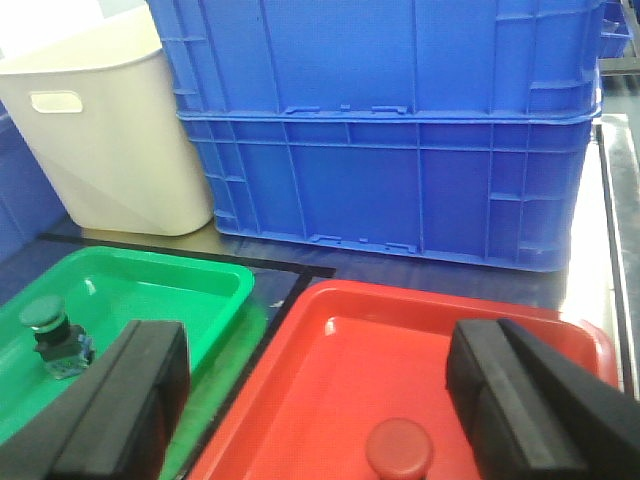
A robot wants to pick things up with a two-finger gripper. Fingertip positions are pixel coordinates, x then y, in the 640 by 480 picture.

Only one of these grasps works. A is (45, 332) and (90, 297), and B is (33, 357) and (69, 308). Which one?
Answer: B

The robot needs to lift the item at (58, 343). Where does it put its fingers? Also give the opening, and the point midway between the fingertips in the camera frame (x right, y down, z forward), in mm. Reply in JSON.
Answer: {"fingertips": [[23, 350], [86, 313]], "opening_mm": 59, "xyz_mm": [-244, 98, 461]}

